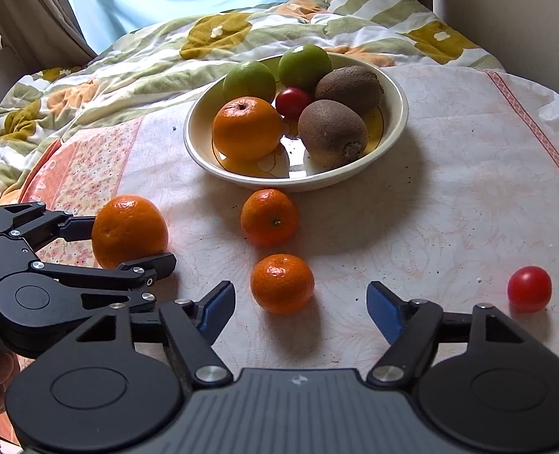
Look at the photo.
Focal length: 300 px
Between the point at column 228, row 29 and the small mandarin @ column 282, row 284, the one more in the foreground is the small mandarin @ column 282, row 284.
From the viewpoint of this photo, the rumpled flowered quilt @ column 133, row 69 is 83.2 cm away.
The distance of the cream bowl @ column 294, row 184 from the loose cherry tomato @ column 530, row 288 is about 17.0 cm.
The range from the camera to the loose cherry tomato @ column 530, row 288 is 13.5 cm.
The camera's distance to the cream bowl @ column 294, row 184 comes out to 19.4 cm.
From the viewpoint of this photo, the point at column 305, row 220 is 21.8 cm away.
